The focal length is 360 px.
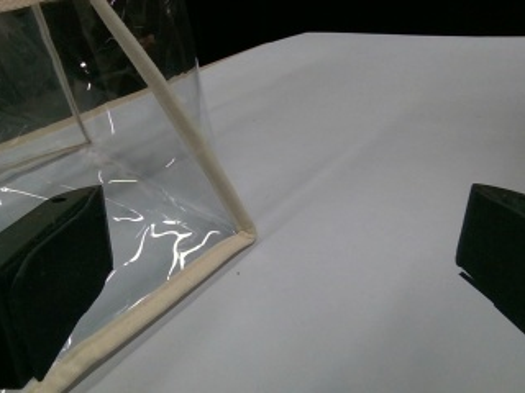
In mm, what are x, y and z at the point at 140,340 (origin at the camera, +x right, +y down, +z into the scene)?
(-56, 65, 161)

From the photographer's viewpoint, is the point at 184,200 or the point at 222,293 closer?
the point at 222,293

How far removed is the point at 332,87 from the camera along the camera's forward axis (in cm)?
42.4

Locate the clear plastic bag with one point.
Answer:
(117,189)

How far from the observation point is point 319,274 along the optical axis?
18.4cm

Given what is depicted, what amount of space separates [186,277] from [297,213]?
8.3 centimetres

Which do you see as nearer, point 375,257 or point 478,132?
point 375,257

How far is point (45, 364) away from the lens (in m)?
0.066

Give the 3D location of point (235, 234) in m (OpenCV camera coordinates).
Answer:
(-0.016, 0.022, 0.205)

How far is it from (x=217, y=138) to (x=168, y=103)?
155 mm

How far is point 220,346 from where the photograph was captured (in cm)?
15.5

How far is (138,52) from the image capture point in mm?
172

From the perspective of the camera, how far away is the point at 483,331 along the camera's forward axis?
0.148 m

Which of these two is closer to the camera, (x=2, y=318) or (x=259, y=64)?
(x=2, y=318)

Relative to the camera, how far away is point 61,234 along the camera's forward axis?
71 mm

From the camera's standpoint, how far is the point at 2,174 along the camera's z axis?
31.8cm

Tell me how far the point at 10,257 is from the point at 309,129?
0.965ft

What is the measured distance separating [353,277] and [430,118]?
8.46 inches
